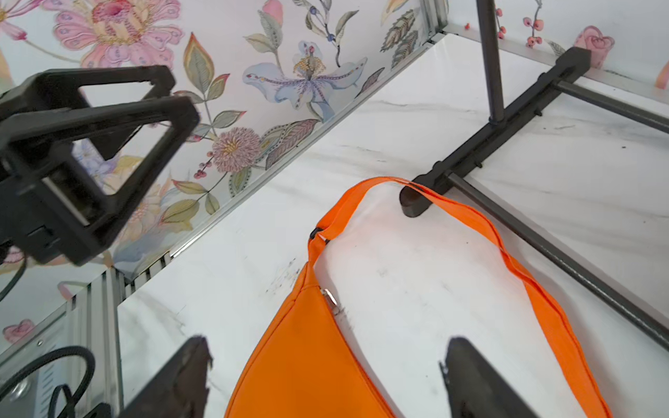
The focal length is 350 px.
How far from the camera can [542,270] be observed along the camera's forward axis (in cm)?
35.1

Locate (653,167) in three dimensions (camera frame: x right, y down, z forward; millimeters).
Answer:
(322, -41, 361)

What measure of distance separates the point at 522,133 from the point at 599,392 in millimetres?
263

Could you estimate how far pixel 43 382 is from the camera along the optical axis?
1.703 feet

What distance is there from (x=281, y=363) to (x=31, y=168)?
0.935 ft

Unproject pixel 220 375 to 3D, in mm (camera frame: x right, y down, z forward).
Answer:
(-133, 175, 427)

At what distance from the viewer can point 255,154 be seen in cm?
63.2

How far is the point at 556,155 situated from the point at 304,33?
0.398 m

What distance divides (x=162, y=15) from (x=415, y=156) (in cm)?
38.8

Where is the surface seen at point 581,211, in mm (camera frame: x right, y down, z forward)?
(251, 0, 366)

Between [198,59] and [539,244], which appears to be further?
[198,59]

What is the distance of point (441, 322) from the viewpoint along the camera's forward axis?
364mm

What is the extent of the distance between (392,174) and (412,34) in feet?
1.078

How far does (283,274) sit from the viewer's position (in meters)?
0.466

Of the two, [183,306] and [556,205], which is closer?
[556,205]

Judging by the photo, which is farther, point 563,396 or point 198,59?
point 198,59

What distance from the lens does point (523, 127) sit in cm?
44.0

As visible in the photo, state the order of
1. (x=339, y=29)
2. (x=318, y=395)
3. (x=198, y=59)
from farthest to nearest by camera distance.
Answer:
(x=339, y=29) > (x=198, y=59) > (x=318, y=395)

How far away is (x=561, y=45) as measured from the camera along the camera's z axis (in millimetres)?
489

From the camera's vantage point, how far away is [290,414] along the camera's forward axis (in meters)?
0.346

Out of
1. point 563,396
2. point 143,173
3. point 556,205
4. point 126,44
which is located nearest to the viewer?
point 143,173

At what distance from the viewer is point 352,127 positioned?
1.840 ft

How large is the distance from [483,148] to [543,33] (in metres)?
0.227
